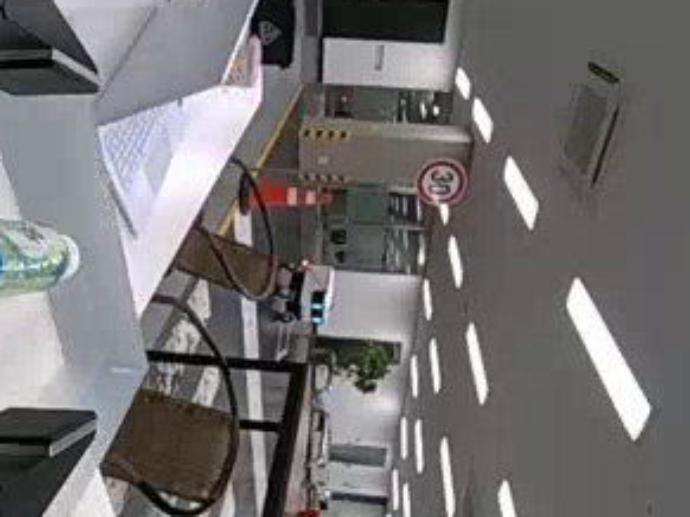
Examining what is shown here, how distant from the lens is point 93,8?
0.72 metres

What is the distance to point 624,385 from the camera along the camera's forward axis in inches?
125.01

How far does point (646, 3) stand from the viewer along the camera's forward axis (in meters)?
3.21

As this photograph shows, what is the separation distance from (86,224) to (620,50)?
3.95m

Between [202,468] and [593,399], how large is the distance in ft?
9.71

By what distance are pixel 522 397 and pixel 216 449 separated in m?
3.87

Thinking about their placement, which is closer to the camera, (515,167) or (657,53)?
(657,53)

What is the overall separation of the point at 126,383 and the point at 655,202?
3237mm

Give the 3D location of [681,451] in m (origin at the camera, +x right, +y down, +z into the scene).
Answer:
(1.732, 0.997, 2.674)

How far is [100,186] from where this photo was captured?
0.40 m

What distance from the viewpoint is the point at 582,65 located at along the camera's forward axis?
4.05 meters

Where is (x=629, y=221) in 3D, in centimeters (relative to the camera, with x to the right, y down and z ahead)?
(178.7, -23.2, 325.2)

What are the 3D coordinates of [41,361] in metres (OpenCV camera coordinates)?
(-0.280, 0.095, 0.464)

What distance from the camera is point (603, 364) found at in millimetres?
3414

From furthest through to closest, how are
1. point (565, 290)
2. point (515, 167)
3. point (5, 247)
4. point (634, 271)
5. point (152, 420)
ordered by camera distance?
point (515, 167) → point (565, 290) → point (634, 271) → point (152, 420) → point (5, 247)

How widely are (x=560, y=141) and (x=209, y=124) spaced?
12.489 feet

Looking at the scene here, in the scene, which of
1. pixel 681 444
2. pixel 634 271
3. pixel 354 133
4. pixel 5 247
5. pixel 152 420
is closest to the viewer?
pixel 5 247

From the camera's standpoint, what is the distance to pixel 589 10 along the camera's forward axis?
12.976ft

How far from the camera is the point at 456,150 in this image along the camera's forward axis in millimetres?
7103

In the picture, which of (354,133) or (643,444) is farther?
(354,133)

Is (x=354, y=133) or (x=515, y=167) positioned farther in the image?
(x=354, y=133)

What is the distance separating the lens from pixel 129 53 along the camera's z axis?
0.83m

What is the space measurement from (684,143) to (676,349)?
3.631 ft
